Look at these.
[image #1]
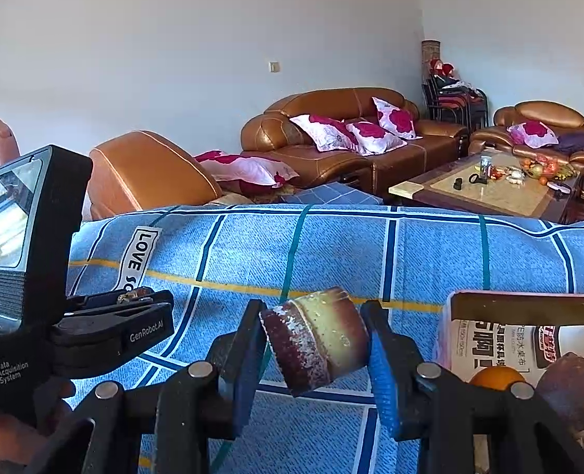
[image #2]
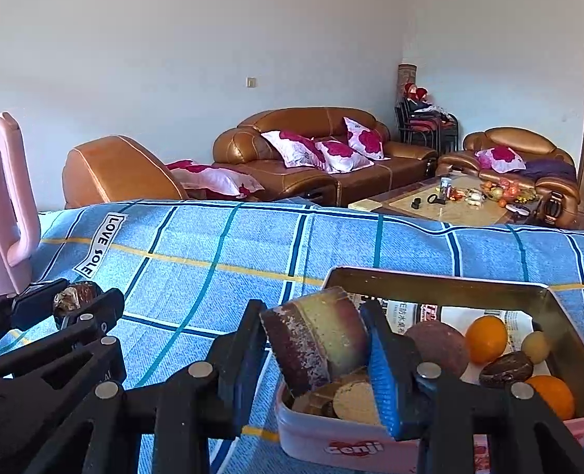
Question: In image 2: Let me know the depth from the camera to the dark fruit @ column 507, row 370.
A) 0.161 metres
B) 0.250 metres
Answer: A

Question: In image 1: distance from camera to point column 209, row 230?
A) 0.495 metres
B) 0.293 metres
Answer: B

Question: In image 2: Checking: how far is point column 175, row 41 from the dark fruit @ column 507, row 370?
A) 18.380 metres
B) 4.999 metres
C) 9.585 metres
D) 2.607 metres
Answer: D

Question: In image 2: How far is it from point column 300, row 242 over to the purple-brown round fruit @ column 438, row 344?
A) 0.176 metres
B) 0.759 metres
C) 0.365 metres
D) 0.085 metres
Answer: A

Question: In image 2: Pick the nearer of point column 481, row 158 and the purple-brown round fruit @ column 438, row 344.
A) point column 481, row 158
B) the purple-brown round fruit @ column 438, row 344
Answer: B

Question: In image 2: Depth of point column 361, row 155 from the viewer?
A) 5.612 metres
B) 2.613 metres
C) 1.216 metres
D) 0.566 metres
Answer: B

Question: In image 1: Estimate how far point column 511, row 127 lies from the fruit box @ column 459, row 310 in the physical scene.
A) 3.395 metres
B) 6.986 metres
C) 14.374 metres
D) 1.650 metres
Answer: A

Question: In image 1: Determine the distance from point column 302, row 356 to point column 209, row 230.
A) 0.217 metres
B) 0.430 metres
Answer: A

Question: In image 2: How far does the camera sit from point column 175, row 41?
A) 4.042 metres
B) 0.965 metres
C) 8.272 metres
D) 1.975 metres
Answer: D

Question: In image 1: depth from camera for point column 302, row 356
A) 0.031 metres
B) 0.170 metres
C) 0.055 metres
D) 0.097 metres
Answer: D

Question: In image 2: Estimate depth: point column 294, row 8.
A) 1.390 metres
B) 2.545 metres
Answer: B

